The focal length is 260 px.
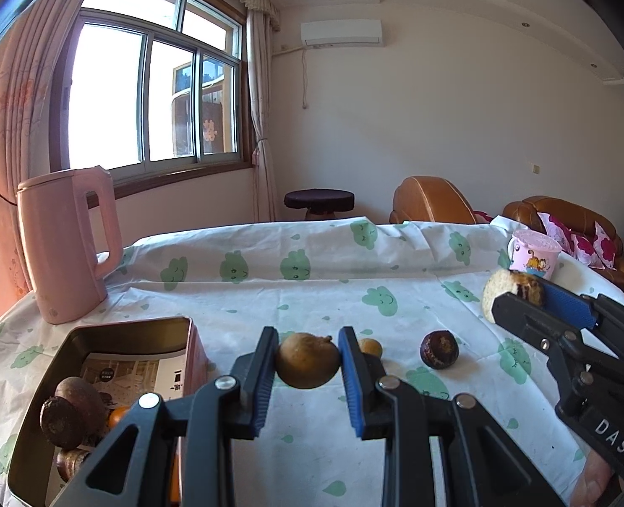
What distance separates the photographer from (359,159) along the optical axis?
2336 millimetres

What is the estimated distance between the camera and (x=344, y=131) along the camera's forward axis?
89.33 inches

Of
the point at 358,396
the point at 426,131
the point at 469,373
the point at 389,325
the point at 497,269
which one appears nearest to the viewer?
the point at 358,396

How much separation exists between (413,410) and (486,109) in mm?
2901

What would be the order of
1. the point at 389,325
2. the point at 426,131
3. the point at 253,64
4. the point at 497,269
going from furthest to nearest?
the point at 426,131 → the point at 253,64 → the point at 497,269 → the point at 389,325

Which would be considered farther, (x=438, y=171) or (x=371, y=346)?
(x=438, y=171)

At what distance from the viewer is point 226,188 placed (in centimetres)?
189.4

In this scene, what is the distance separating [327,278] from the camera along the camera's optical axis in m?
0.37

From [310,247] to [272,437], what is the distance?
27.5 centimetres

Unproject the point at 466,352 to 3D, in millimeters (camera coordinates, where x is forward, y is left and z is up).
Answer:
(213, -159, -98)

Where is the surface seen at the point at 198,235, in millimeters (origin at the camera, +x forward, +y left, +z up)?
(388, 184, 31)

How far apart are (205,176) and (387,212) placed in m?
1.72

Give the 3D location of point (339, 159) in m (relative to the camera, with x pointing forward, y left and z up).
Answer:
(2.371, -0.269, 0.918)

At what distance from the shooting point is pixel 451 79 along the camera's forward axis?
1.82 metres

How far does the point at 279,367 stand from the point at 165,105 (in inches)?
70.00

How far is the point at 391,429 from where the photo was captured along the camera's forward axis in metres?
0.06

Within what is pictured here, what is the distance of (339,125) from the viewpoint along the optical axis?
7.399 ft

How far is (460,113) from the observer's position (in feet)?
6.35

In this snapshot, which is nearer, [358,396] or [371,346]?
[358,396]

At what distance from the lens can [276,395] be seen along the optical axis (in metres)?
0.18

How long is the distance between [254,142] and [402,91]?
1.50 m

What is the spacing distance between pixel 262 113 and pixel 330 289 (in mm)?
2172

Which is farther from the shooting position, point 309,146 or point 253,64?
point 309,146
